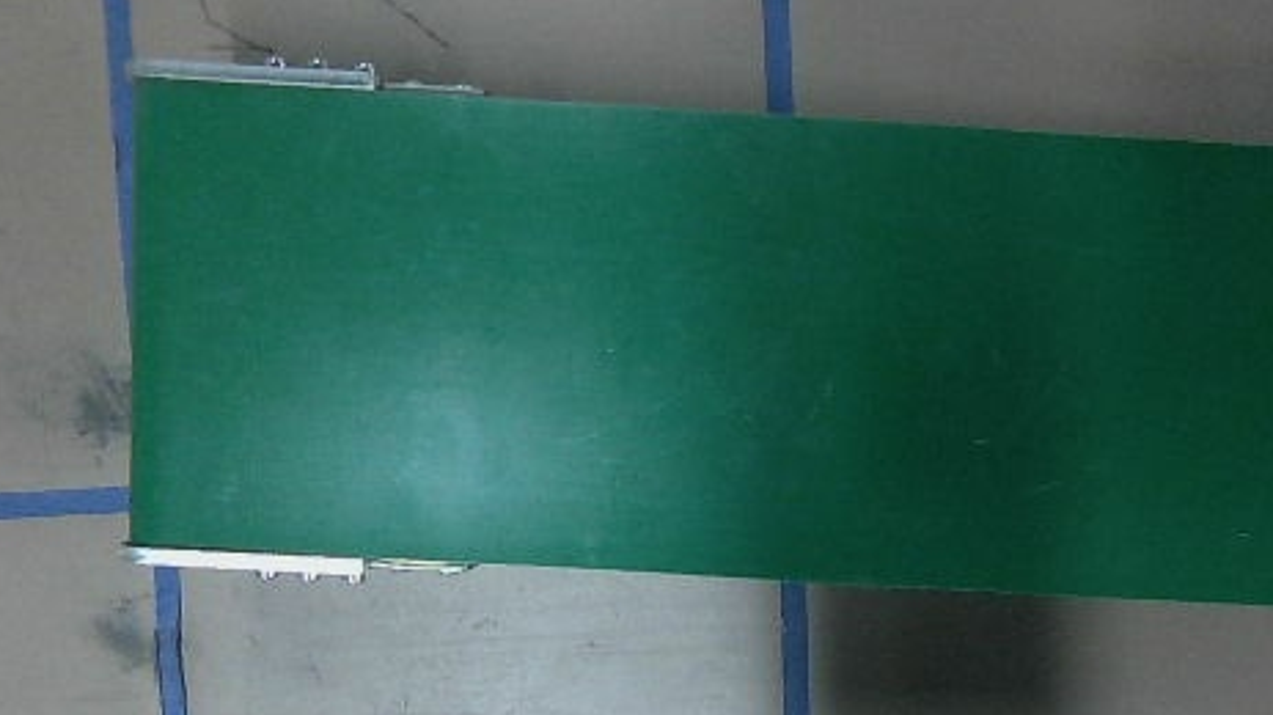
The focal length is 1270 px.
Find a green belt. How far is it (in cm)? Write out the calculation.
Location: (452, 325)
Opposite edges: (871, 581), (893, 125)
Span in the image = √((893 − 871)² + (581 − 125)²) = 457 px
Actual span ≈ 14.8 cm
Depth = focal length × actual span / span in the image = 1270 × 14.8 / 457 = 41.1 cm
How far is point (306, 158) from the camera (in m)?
0.408
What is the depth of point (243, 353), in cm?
41.4
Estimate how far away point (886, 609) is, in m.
0.497
